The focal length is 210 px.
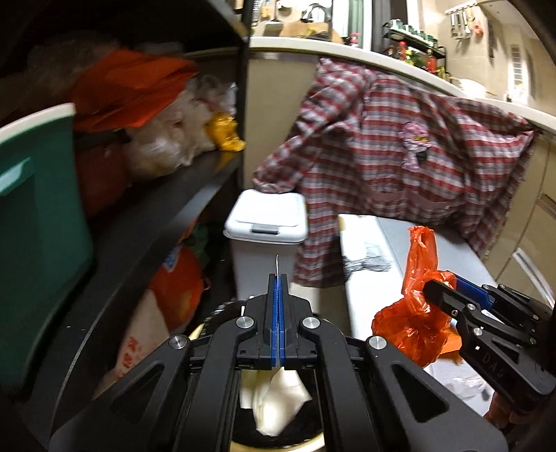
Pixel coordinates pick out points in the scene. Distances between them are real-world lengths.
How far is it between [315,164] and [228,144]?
26.2 cm

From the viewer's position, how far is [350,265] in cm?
44.8

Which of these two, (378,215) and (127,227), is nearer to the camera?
(127,227)

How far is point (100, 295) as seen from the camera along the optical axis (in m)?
0.14

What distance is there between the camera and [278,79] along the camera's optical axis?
1.691 ft

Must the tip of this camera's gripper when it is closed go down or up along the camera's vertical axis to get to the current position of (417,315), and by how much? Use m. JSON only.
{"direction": "down", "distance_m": 0.043}

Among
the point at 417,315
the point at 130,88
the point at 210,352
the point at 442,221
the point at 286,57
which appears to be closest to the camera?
the point at 210,352

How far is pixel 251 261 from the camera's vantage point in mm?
540

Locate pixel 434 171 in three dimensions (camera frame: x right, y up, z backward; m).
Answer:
(0.466, 0.164, -0.503)

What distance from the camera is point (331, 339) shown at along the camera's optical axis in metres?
0.07

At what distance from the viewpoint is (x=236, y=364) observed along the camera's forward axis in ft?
0.20

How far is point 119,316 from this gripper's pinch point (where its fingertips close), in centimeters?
15.9

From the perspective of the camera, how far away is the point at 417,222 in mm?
630

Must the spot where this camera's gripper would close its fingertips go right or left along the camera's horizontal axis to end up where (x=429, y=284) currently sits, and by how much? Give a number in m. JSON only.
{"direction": "right", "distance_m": 0.122}

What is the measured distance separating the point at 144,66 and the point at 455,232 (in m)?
0.97

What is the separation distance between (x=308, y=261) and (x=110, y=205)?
620 millimetres

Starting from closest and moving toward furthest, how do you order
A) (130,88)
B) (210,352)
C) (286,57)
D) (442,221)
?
(210,352), (130,88), (286,57), (442,221)

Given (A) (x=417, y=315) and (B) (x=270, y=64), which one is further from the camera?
(B) (x=270, y=64)

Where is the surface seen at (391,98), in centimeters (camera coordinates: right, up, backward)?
(34.2, 38.7, -50.2)

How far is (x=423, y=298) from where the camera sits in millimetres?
147

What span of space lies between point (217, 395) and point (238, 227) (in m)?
0.45

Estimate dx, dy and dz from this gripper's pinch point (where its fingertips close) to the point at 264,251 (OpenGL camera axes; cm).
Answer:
(-3.5, -2.6, -38.7)

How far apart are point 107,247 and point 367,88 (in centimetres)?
70.6

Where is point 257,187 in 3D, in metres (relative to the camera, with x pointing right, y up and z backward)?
(-0.064, 0.117, -0.637)

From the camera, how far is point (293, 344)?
0.07 metres

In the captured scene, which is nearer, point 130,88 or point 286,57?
point 130,88

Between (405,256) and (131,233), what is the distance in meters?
0.57
